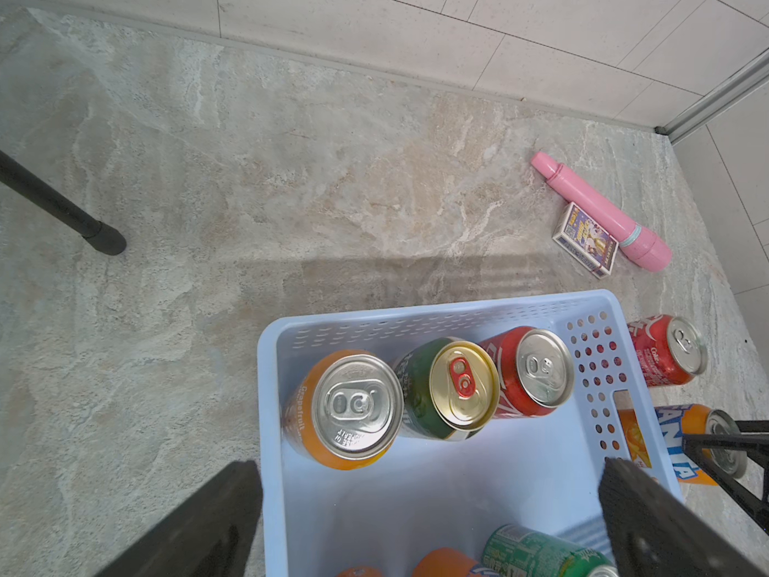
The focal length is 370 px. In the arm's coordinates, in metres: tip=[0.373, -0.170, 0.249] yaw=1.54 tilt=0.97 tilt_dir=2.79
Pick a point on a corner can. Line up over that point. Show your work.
Corner can: at (345, 407)
Spot straight below the gripper: (336, 459)
Offset right in the picture ~ 0.002 m
Offset up in the picture ~ 0.023 m
Picture right, in the arm's axes = (cos(yaw), sin(yaw)) = (cos(1.54), sin(1.54)) = (0.031, 1.000)
Picture up, in the arm's axes = (-sin(yaw), cos(yaw)) = (-1.000, 0.031)
Move = offset right * picture right + offset up * picture up = 0.002 * (0.031, 1.000) + 0.023 * (-1.000, 0.031) = (-0.023, 0.003) m
New position = tip + move = (0.373, -0.170) + (-0.023, 0.003) = (0.350, -0.167) m
Distance to move = sqrt((-0.023)**2 + 0.003**2) = 0.023 m
Lined up before the move (within 0.02 m)? 0.023 >= 0.02, so no
